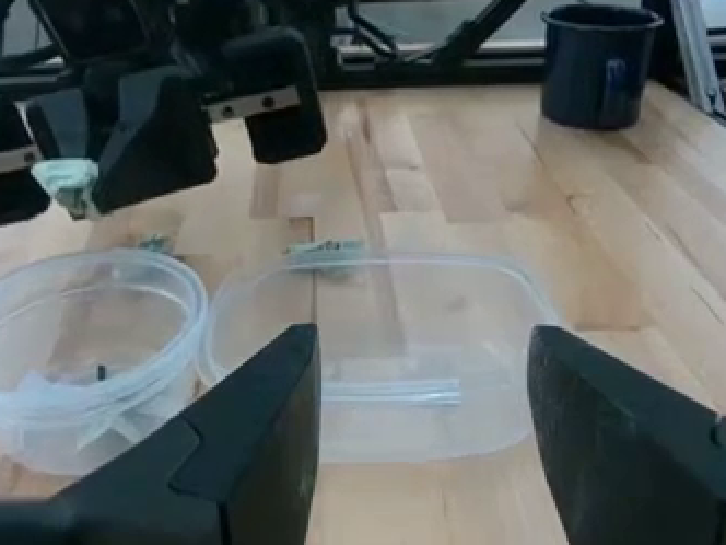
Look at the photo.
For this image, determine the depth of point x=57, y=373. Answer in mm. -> 387mm
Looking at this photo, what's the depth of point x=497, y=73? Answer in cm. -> 79.0cm
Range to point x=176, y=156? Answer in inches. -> 13.3in
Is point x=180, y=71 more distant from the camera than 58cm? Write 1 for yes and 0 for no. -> 0
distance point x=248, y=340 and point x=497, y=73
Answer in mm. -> 515mm
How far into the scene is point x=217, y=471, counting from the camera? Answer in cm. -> 6.4cm
